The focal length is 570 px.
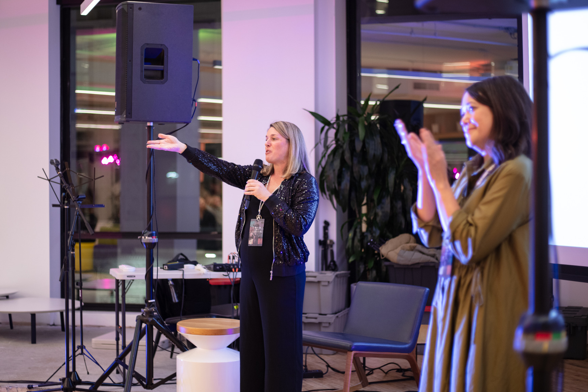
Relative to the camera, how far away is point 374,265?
5033mm

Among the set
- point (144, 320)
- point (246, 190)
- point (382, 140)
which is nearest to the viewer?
point (246, 190)

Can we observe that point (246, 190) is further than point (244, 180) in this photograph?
No

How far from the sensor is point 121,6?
308 centimetres

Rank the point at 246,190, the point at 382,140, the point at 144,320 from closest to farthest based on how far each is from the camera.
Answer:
the point at 246,190 < the point at 144,320 < the point at 382,140

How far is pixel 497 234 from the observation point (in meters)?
1.43

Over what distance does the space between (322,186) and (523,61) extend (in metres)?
1.89

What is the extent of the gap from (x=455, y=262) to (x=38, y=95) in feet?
17.5

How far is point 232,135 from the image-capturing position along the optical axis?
535cm

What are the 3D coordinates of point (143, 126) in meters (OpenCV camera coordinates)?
(-1.57, -0.72, 5.94)

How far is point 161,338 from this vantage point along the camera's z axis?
5204mm

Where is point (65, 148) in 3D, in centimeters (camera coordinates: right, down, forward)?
(-245, -51, 607)

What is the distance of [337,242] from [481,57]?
2263mm

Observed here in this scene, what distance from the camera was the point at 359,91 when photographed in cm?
570

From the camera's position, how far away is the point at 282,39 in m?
5.24

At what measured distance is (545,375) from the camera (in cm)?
89

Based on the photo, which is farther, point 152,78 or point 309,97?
point 309,97

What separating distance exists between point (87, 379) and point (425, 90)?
3.96 meters

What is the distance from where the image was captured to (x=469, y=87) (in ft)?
5.18

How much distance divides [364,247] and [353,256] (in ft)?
0.45

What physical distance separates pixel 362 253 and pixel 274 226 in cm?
241

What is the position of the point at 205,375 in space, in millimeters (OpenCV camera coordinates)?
(-491, 989, 3156)

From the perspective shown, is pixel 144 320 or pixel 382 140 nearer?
pixel 144 320
